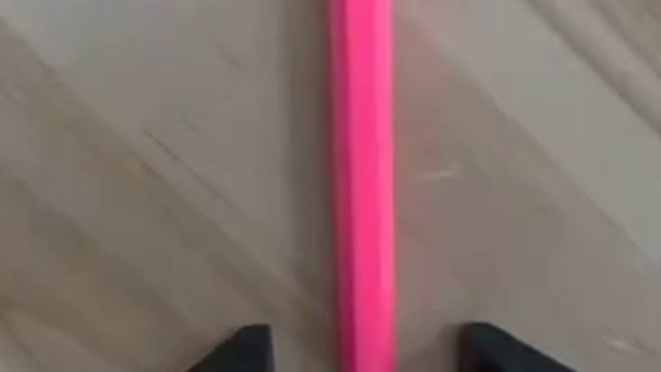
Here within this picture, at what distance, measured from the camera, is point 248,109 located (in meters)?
0.093

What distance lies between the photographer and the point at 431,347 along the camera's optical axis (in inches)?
3.98

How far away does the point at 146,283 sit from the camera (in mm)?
97

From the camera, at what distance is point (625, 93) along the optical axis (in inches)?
3.75

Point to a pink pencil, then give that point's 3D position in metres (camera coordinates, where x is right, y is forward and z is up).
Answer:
[359,155], at (0.003, 0.093, 0.004)

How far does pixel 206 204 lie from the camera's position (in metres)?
0.096

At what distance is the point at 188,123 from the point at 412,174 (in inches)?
1.14

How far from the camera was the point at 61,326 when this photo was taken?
98mm

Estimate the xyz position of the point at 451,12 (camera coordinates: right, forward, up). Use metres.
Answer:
(0.015, 0.092, 0.021)

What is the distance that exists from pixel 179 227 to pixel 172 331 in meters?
0.015

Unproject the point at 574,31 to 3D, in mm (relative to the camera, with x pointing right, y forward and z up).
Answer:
(30, 93, 19)

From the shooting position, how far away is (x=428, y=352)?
0.101m

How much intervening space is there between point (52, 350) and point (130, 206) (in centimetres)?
2.3

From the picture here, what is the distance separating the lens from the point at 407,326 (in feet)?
0.330
